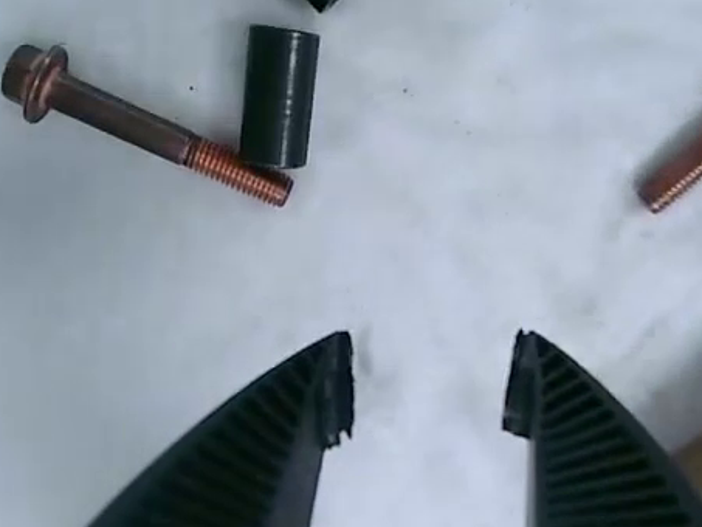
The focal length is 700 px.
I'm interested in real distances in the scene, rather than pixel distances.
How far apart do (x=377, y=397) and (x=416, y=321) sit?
0.027 metres

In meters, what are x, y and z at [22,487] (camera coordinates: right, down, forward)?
(-0.100, 0.069, 0.225)

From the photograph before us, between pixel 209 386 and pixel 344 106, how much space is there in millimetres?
91

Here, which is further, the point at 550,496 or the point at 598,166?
the point at 598,166

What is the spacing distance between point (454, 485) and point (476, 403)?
28 millimetres

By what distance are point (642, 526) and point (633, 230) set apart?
0.123 m

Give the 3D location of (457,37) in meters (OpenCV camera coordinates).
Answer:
(0.028, -0.059, 0.182)

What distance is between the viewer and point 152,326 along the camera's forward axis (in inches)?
8.22

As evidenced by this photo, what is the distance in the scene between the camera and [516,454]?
0.687 ft

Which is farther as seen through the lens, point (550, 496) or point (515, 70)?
point (515, 70)

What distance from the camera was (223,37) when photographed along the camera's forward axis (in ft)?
0.617

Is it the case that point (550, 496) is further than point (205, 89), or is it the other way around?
point (205, 89)

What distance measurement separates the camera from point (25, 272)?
0.208m

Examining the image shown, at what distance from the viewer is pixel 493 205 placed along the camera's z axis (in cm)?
19.2

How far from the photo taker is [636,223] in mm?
189

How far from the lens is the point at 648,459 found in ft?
0.310

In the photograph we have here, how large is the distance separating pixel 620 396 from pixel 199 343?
0.412 feet

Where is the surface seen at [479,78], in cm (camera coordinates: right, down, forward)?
(3.4, -4.9, 18.4)

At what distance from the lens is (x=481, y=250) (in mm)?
195

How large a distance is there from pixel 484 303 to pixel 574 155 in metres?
0.048

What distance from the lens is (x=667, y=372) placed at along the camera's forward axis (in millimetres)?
199
